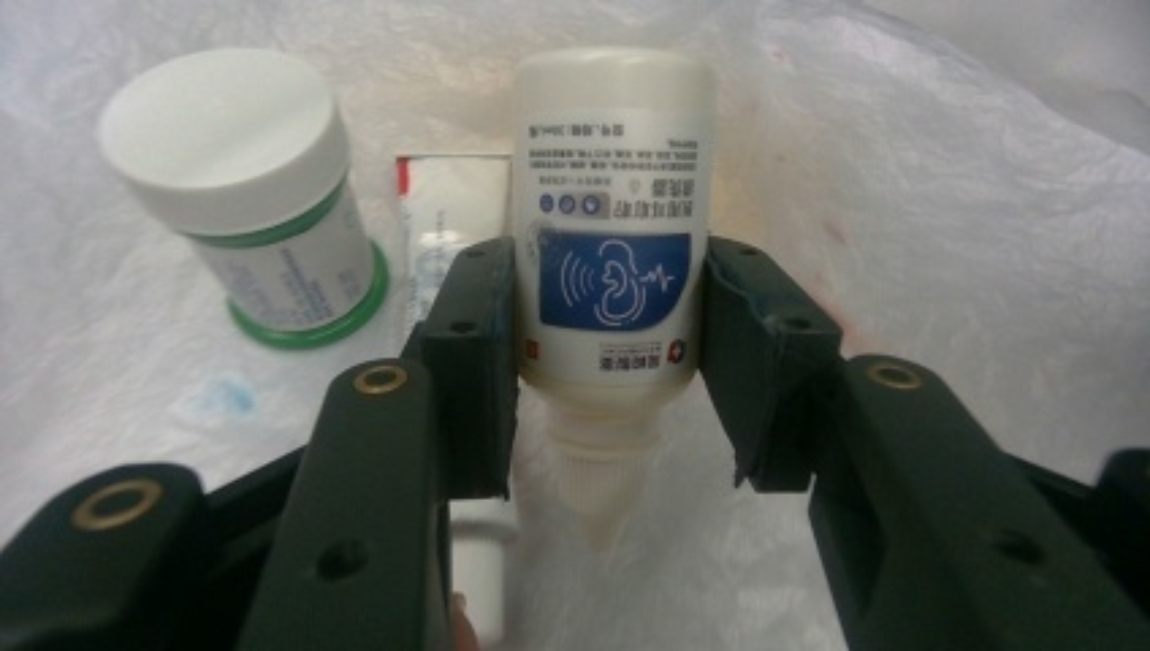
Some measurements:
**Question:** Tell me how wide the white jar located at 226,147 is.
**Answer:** Roughly 1.4 in.

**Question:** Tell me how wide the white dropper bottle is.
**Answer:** Roughly 1.2 in.

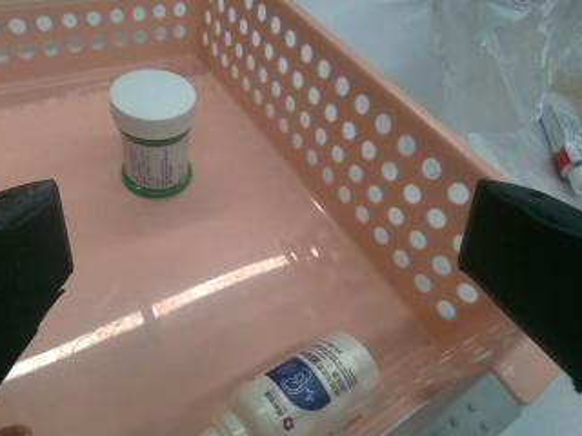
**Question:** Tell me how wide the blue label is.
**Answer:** Roughly 0.5 in.

